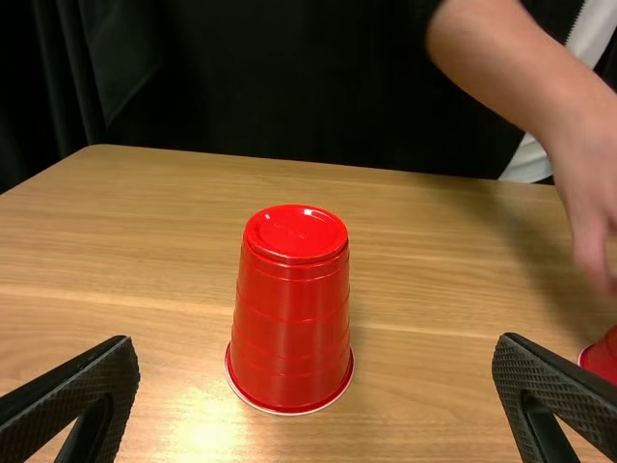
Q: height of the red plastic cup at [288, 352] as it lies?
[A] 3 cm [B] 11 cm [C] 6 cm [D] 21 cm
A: [B] 11 cm
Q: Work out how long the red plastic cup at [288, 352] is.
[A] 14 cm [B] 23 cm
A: [A] 14 cm
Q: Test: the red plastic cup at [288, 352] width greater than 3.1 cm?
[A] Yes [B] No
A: [A] Yes
